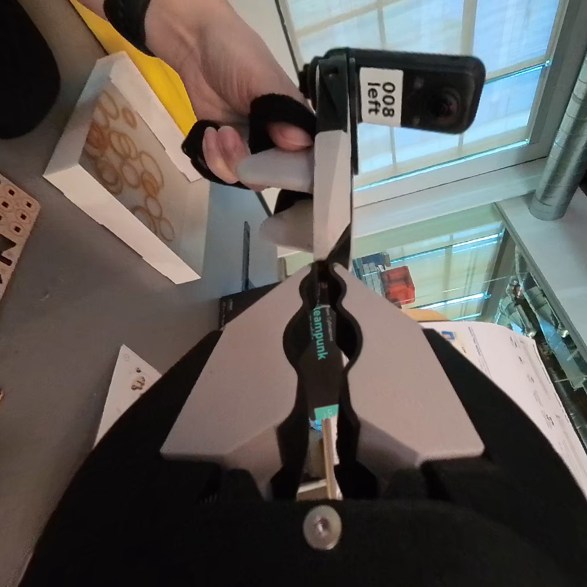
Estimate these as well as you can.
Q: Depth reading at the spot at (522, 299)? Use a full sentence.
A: The depth of the spot at (522, 299) is 399.7 cm.
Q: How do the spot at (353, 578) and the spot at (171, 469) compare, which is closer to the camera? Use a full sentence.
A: In the depth comparison of the spot at (353, 578) and the spot at (171, 469), the closer one is the spot at (353, 578).
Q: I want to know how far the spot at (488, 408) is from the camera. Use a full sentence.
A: The photo places the spot at (488, 408) at a depth of 6.8 cm.
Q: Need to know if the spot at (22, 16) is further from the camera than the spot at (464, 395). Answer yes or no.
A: yes
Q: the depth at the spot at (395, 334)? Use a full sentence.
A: The estimated depth of the spot at (395, 334) from the camera is 9.1 cm.
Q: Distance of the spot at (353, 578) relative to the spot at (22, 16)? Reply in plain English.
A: Straight-line distance, the spot at (22, 16) to the spot at (353, 578): 40.3 cm.
